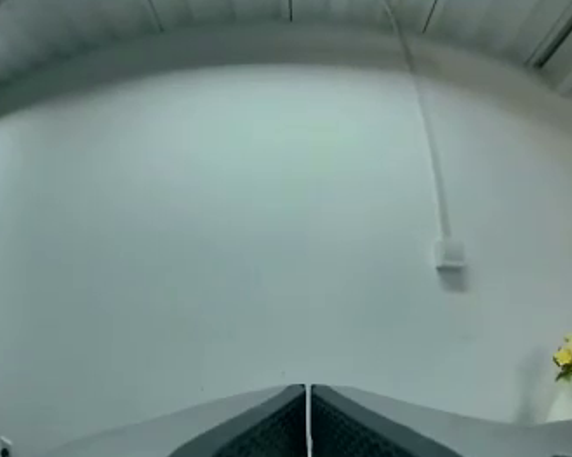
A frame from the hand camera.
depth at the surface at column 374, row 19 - 1231mm
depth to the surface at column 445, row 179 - 977mm
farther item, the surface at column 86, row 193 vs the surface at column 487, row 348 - the surface at column 86, row 193
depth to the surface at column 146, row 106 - 1153mm
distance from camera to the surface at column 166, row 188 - 987mm
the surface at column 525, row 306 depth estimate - 774mm
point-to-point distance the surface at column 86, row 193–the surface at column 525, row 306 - 1888mm
